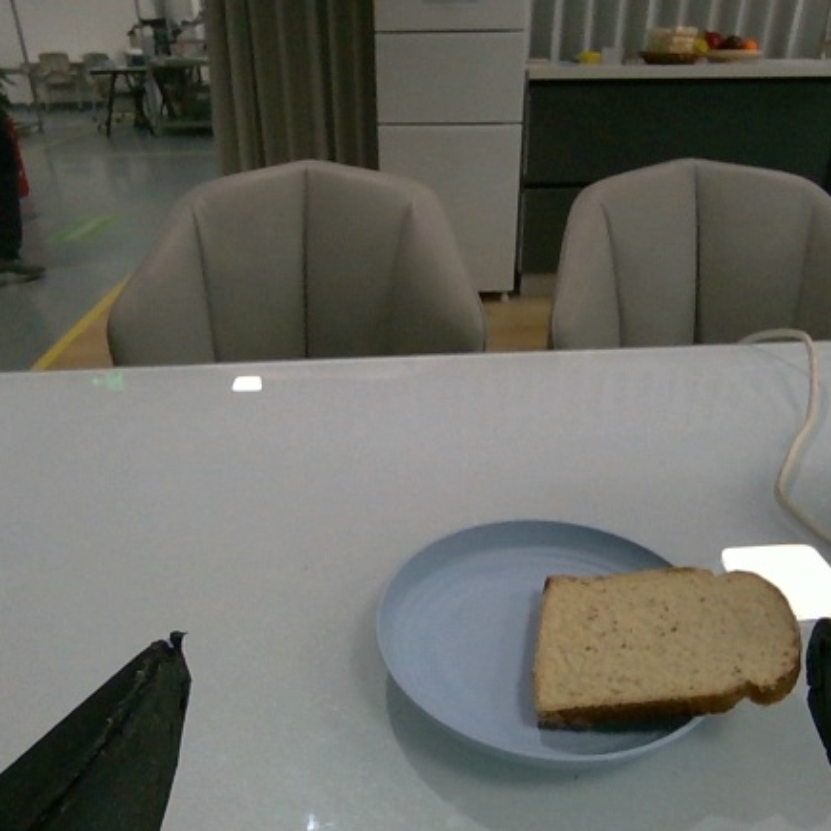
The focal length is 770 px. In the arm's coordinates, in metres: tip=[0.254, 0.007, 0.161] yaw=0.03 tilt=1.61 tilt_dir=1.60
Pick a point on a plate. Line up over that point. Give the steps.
Plate: at (463, 621)
Going straight down, the gripper lands: below the picture
Error right in the picture ≈ 0.036 m
Error up in the picture ≈ 0.293 m
Picture right, in the arm's axes = (cos(yaw), sin(yaw)) = (cos(0.03), sin(0.03)) = (1.000, 0.030)
Picture up, in the arm's axes = (-sin(yaw), cos(yaw)) = (-0.030, 1.000)
Move = error right × picture right + error up × picture up = 0.036 × (1.000, 0.030) + 0.293 × (-0.030, 1.000) = (0.027, 0.294) m
Goal = tip + move = (0.254, 0.007) + (0.027, 0.294) = (0.281, 0.301) m
Length of the move = √(0.027² + 0.294²) = 0.295 m
Lined up already (within 0.02 m)? 0.295 ≥ 0.02, so no
